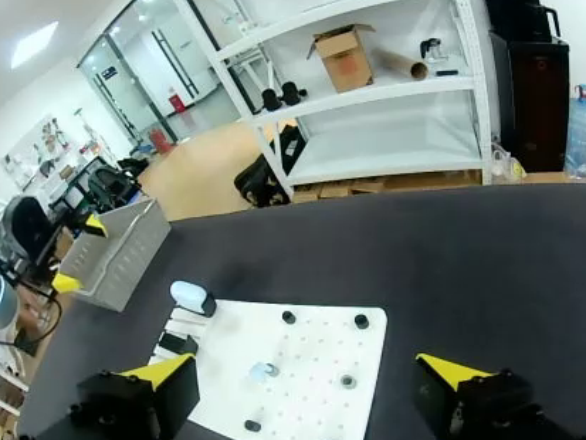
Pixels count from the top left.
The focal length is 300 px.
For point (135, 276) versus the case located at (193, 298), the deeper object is point (135, 276).
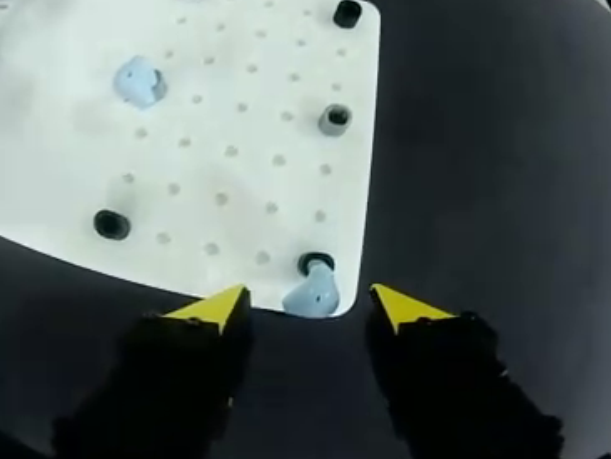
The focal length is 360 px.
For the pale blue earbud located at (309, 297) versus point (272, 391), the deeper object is point (272, 391).
